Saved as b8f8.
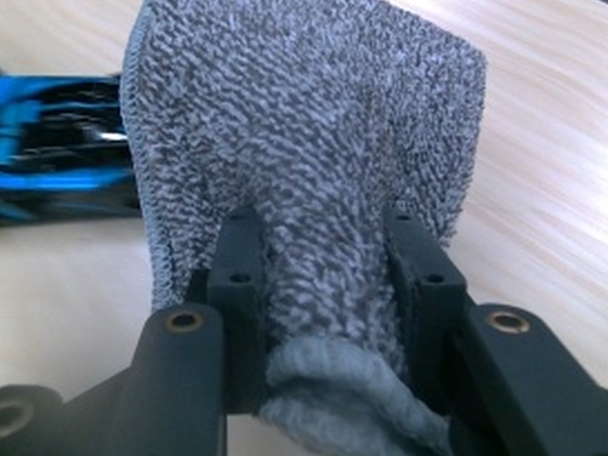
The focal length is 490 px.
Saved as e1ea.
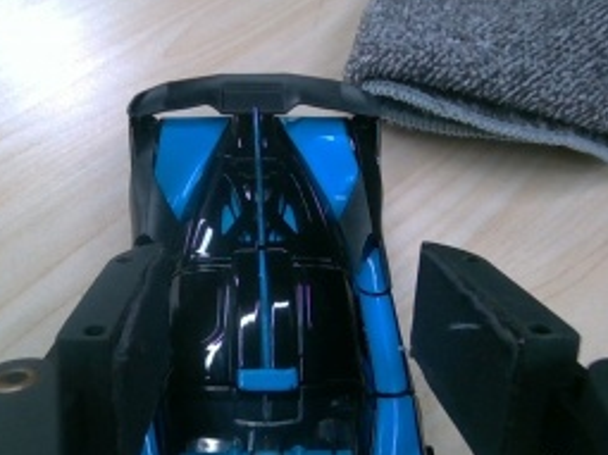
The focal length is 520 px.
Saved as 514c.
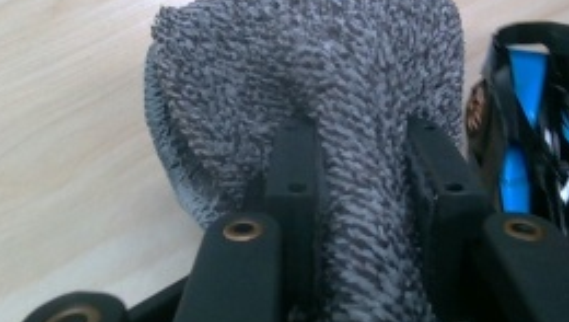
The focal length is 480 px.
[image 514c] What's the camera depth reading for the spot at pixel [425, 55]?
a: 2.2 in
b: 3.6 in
b
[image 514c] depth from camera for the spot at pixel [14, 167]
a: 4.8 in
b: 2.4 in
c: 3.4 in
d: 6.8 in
d
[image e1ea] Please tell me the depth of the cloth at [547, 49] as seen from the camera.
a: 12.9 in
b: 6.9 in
b
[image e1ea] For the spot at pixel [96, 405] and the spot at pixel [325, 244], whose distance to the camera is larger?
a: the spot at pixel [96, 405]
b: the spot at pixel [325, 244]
b
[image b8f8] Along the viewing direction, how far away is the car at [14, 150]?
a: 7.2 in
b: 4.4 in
a
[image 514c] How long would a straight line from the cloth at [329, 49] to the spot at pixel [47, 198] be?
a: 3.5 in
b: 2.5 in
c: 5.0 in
c
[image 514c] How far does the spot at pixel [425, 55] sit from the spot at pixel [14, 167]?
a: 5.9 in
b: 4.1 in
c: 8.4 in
a
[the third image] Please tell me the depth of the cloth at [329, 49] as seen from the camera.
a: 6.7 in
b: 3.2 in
b
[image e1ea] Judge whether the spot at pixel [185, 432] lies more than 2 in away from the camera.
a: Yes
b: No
a
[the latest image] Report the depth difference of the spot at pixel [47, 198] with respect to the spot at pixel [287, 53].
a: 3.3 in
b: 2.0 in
a
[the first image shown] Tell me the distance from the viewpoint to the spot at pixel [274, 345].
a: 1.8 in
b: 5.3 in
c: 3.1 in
c
